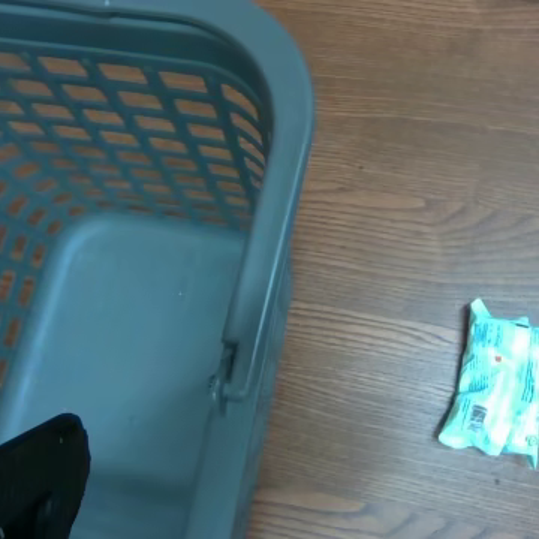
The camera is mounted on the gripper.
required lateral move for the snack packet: Right
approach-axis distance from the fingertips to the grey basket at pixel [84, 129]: 259mm
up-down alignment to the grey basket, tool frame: Up 16mm
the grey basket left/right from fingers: Left 169mm
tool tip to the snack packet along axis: 235mm
